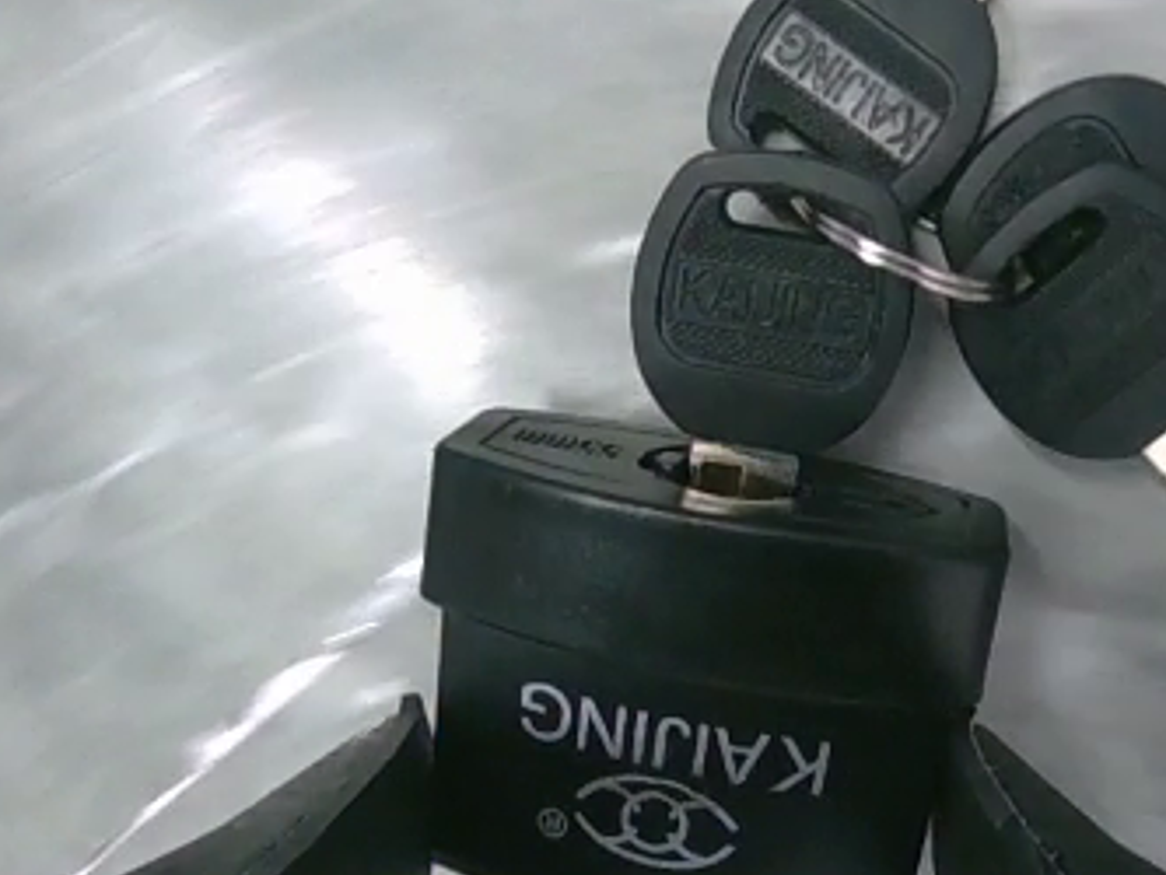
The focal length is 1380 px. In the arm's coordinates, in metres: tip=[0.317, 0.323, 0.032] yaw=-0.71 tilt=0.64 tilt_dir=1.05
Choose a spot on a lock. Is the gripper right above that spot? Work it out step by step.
Lock: at (716, 652)
Where the gripper would land: (680, 754)
Gap right in the picture: about 0.007 m
Gap up in the picture: about 0.016 m
Picture right, in the arm's axes = (cos(yaw), sin(yaw)) = (cos(-0.71), sin(-0.71)) = (0.758, -0.652)
Picture up, in the arm's axes = (-sin(yaw), cos(yaw)) = (0.652, 0.758)
Move = gap right * picture right + gap up * picture up = 0.007 * (0.758, -0.652) + 0.016 * (0.652, 0.758) = (0.016, 0.008) m
Target = tip + move = (0.317, 0.323) + (0.016, 0.008) = (0.333, 0.331) m
Distance to move = sqrt(0.016^2 + 0.008^2) = 0.018 m
Lined up (within 0.02 m)? 0.018 < 0.02, so yes
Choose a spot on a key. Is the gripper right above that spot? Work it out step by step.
Key: at (768, 337)
Where the gripper would land: (680, 754)
Gap right in the picture: about 0.009 m
Gap up in the picture: about 0.045 m
Picture right, in the arm's axes = (cos(yaw), sin(yaw)) = (cos(-0.71), sin(-0.71)) = (0.758, -0.652)
Picture up, in the arm's axes = (-sin(yaw), cos(yaw)) = (0.652, 0.758)
Move = gap right * picture right + gap up * picture up = 0.009 * (0.758, -0.652) + 0.045 * (0.652, 0.758) = (0.036, 0.028) m
Target = tip + move = (0.317, 0.323) + (0.036, 0.028) = (0.353, 0.351) m
Distance to move = sqrt(0.036^2 + 0.028^2) = 0.046 m
Lined up (within 0.02 m)? 0.046 >= 0.02, so no
